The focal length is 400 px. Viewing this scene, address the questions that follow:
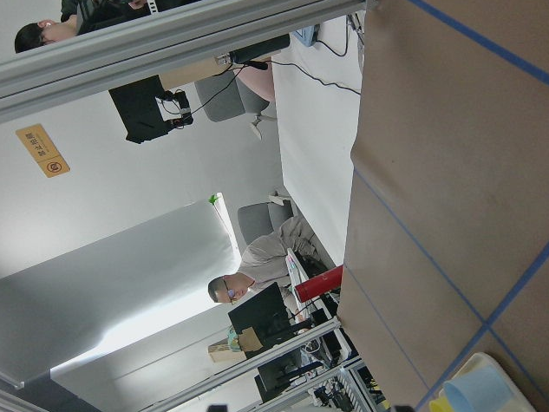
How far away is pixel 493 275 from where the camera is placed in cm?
58.1

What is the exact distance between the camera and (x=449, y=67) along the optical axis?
0.504 meters

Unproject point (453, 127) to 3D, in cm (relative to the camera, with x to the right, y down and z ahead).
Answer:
(24.2, -10.7, 54.1)

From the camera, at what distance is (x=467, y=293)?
2.171 ft

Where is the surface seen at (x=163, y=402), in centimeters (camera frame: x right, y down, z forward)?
(-38.6, 68.2, 139.8)

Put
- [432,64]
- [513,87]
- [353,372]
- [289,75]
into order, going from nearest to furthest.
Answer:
[513,87] → [432,64] → [289,75] → [353,372]

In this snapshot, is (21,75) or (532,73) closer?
(532,73)

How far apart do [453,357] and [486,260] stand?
30.3 cm

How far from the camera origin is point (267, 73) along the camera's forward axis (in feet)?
4.857

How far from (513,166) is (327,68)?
666 millimetres

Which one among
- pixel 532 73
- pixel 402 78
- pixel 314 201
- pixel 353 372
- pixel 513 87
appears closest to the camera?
pixel 532 73

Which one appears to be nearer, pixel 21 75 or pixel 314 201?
pixel 21 75

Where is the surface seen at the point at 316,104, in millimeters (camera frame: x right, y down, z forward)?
(124, -303, 1195)

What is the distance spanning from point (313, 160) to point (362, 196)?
21.03 inches

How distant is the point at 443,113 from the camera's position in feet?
1.800

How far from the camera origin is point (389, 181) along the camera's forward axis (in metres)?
0.755

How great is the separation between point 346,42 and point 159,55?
55.0 cm

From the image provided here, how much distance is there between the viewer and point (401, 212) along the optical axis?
2.494ft

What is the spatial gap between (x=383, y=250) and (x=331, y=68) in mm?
478

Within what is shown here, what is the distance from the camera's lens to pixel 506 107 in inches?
17.70

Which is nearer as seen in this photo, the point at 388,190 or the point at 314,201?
the point at 388,190

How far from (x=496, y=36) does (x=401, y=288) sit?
59.1 centimetres

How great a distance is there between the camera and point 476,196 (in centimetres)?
55.1
